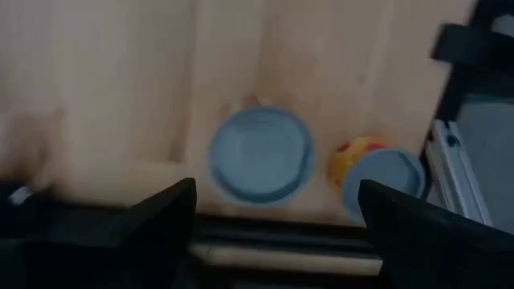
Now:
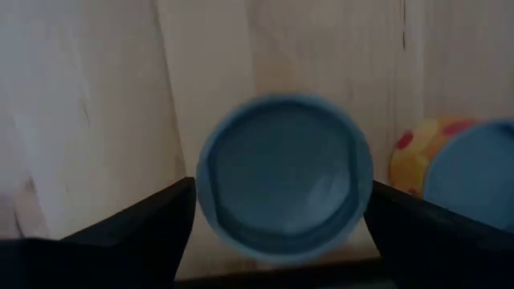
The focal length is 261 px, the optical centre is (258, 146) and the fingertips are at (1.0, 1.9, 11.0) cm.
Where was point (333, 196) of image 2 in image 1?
[286, 176]
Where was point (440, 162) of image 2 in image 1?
[360, 166]
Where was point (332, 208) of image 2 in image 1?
[283, 183]
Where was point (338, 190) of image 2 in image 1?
[290, 173]
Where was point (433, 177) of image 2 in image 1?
[352, 175]
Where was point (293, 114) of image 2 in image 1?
[275, 116]
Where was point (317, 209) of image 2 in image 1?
[275, 182]
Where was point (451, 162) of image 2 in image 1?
[365, 168]
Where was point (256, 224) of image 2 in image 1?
[236, 179]
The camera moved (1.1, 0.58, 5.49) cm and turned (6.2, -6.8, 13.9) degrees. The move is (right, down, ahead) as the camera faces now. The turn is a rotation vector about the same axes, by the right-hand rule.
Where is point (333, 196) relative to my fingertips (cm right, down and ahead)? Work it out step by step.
Match in image 1: (286, 176)
Lens distortion: small
With the camera's turn undone = (286, 176) rotated by (-6.2, 6.8, -13.9) degrees = (329, 194)
Disparity in x = 329 - 333 = -4 px, too small to triangulate
Depth by eye ≈ 10.1 cm
Right of the camera = (x - centre x) × depth / focal length = (333 - 258) × 10.1 / 261 = 2.9 cm
Down from the camera = (y - centre y) × depth / focal length = (196 - 146) × 10.1 / 261 = 1.9 cm
Offset = (right, down, depth) - fingertips = (2.9, 1.9, 10.1) - (1.0, 1.9, 11.0) = (1.9, 0.0, -0.9) cm
Between the fingers? yes
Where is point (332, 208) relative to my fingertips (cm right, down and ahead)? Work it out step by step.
Match in image 1: (283, 183)
Lens distortion: small
With the camera's turn undone = (283, 183) rotated by (-6.2, 6.8, -13.9) degrees = (327, 202)
Disparity in y = 202 - 208 = -6 px, too small to triangulate
Depth by eye ≈ 10.2 cm
Right of the camera = (x - centre x) × depth / focal length = (332 - 258) × 10.2 / 261 = 2.9 cm
Down from the camera = (y - centre y) × depth / focal length = (208 - 146) × 10.2 / 261 = 2.4 cm
Offset = (right, down, depth) - fingertips = (2.9, 2.4, 10.2) - (1.0, 1.9, 11.0) = (1.9, 0.5, -0.8) cm
Between the fingers? yes
